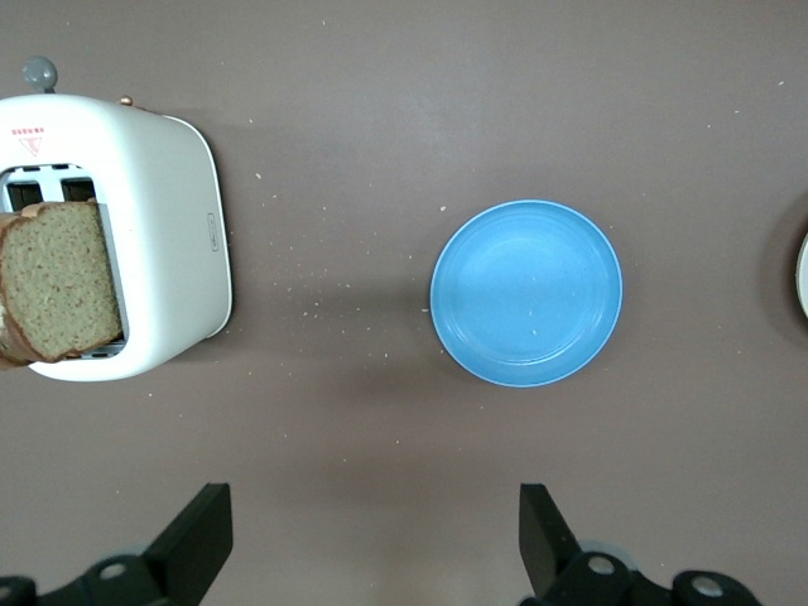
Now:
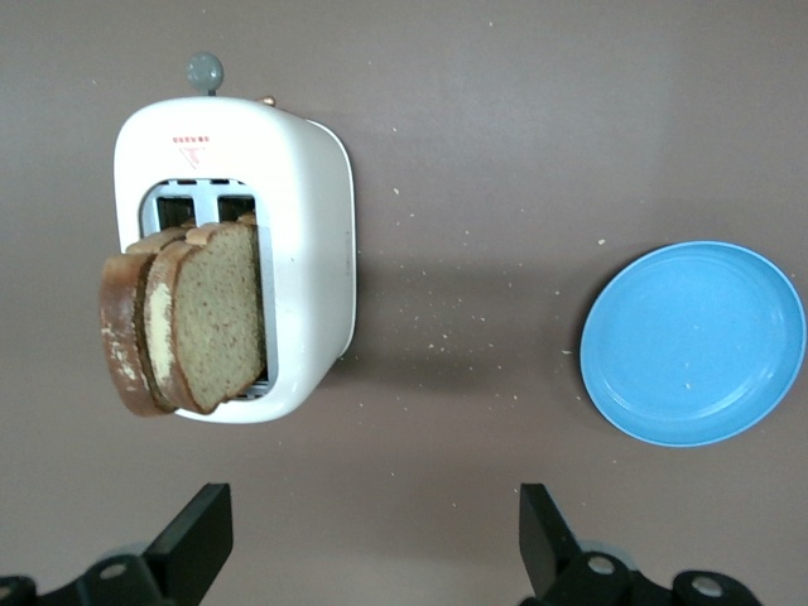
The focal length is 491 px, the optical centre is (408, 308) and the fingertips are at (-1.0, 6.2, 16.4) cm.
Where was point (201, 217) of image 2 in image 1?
[47, 199]
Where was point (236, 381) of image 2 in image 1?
[87, 338]
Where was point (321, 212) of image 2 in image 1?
[162, 191]
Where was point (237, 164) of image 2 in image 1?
[73, 151]
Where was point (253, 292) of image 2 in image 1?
[103, 262]
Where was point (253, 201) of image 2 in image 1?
[91, 182]
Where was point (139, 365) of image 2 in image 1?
out of view
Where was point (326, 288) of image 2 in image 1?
[179, 259]
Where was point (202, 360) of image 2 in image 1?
[40, 314]
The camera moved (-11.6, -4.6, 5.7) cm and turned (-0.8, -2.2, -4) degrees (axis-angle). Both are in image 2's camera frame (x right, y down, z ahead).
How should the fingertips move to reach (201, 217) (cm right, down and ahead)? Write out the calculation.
Same point in image 1: (47, 199)
Lens distortion: small
Without the rotation = (47, 199) rotated by (0.8, 2.2, 4) degrees = (82, 171)
Disparity in x = 82 - 201 = -119 px
Pixels from centre = 82 - 408 = -326 px
Depth = (focal length * move right - pixels from centre * move ahead) / disparity = (491 * (-11.6) - (-326) * 5.7) / (-119) = (-5695.6 - (-1858.2)) / (-119) = -3837.4 / (-119) = 32.2 cm
Right of the camera = (x - centre x) * depth / focal length = (201 - 408) * 32.2 / 491 = -13.6 cm
Down from the camera = (y - centre y) * depth / focal length = (217 - 308) * 32.2 / 491 = -6.0 cm
From the fingertips = (right, down, depth) - fingertips = (-13.6, -6.0, 32.2) - (-1.0, 6.2, 16.4) = (-12.6, -12.2, 15.8) cm
If I closed now, would that point be between the fingertips? no
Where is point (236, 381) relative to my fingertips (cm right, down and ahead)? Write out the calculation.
Same point in image 1: (87, 338)
Lens distortion: small
Without the rotation = (87, 338) rotated by (0.8, 2.2, 4) degrees = (112, 309)
Disparity in x = 112 - 236 = -124 px
Pixels from centre = 112 - 408 = -296 px
Depth = (focal length * move right - pixels from centre * move ahead) / disparity = (491 * (-11.6) - (-296) * 5.7) / (-124) = (-5695.6 - (-1687.2)) / (-124) = -4008.4 / (-124) = 32.3 cm
Right of the camera = (x - centre x) * depth / focal length = (236 - 408) * 32.3 / 491 = -11.3 cm
Down from the camera = (y - centre y) * depth / focal length = (381 - 308) * 32.3 / 491 = 4.8 cm
From the fingertips = (right, down, depth) - fingertips = (-11.3, 4.8, 32.3) - (-1.0, 6.2, 16.4) = (-10.3, -1.4, 15.9) cm
If I closed now, would that point be between the fingertips? no
